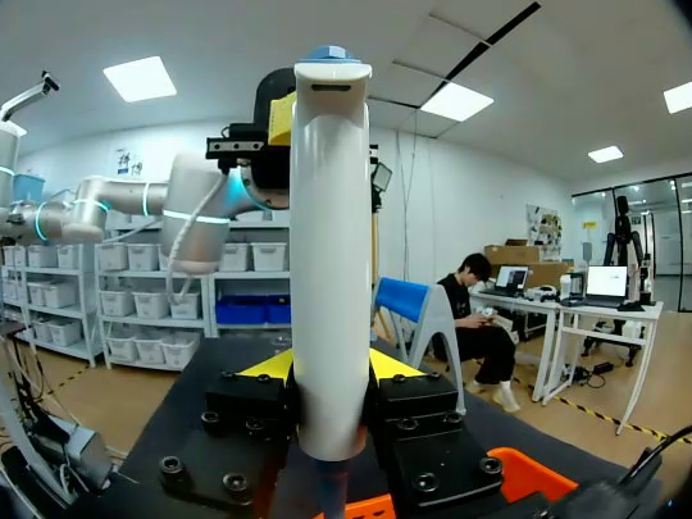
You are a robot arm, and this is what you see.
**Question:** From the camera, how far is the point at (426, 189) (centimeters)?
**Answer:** Its depth is about 316.9 centimeters.

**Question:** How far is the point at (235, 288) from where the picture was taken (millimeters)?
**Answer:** About 2588 millimeters.

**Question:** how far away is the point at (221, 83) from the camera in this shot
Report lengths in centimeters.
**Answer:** It's about 189.0 centimeters away.

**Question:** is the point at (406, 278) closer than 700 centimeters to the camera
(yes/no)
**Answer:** Yes

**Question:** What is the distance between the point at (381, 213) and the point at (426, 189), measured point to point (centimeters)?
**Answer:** My estimate is 71.8 centimeters.

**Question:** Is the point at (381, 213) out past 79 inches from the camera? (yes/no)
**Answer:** Yes

